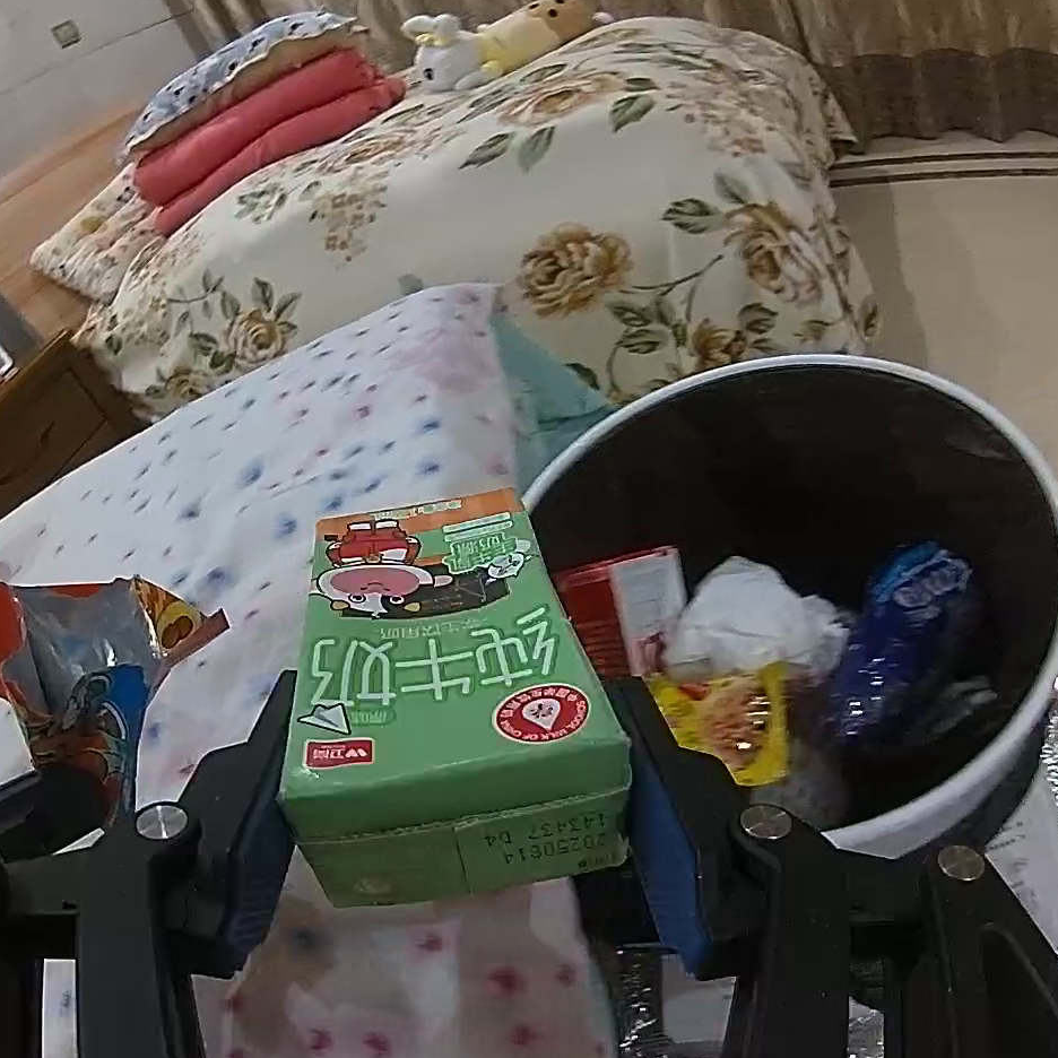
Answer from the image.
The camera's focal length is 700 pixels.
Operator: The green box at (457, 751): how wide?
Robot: around 1.8 inches
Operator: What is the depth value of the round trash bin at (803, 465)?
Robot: around 10.7 inches
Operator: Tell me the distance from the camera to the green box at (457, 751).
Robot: around 3.5 inches
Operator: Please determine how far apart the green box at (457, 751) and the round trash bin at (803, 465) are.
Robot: around 9.5 inches
